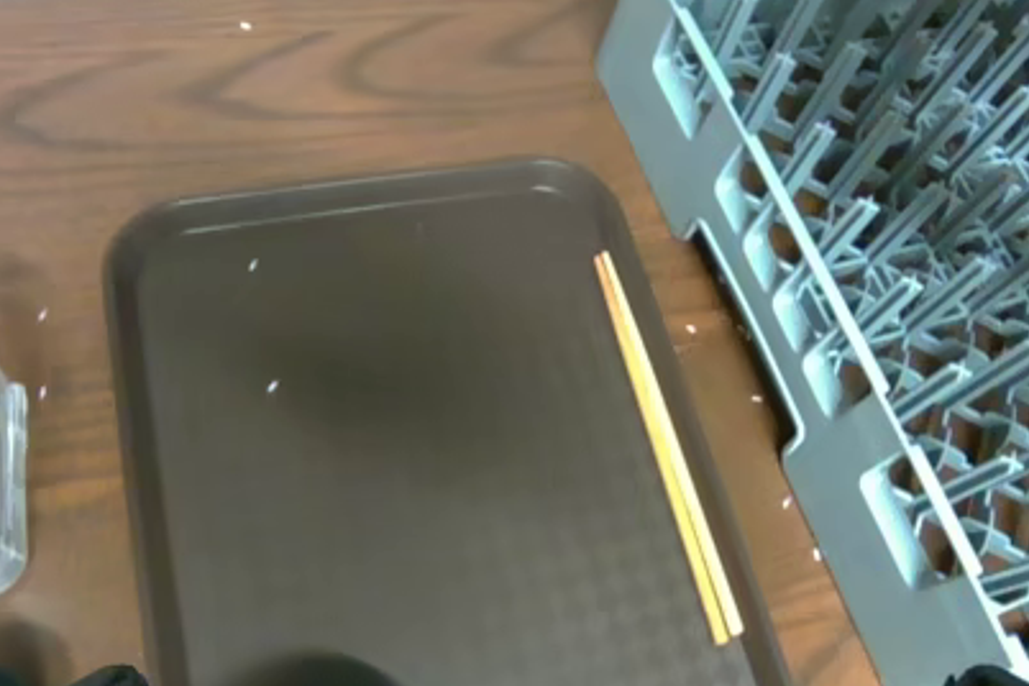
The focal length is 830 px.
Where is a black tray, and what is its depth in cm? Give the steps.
Position in the image: (413, 561)
Opposite edges: (141, 570), (725, 501)
Size in pixels = √((725 - 141)² + (570 - 501)²) = 588 px
Real size ≈ 30.8 cm
Depth = focal length · real size / size in pixels = 830 · 30.8 / 588 = 43.5 cm
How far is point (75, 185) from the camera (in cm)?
47.7
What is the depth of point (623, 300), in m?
0.511
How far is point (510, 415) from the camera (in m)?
0.471
